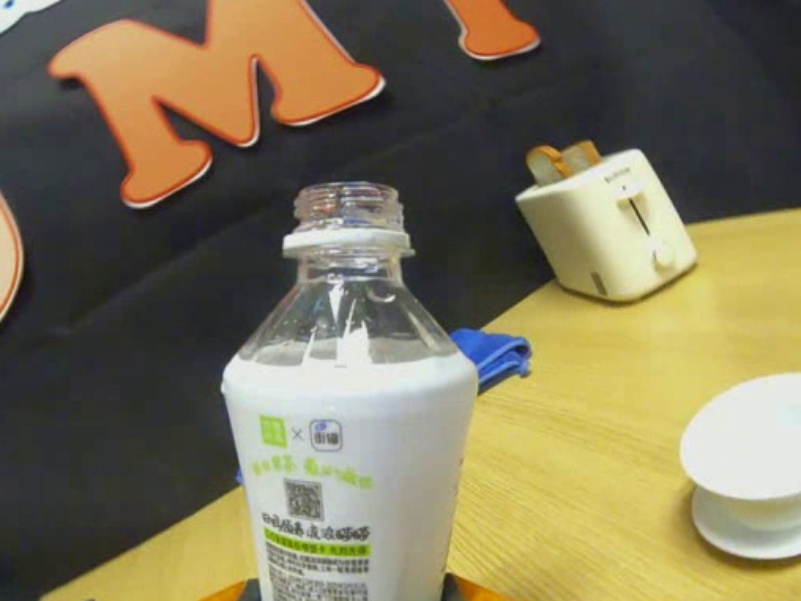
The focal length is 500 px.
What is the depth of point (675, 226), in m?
0.44
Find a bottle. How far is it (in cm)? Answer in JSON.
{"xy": [350, 489], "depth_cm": 10.0}
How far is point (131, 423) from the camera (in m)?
0.58
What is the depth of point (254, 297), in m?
0.60
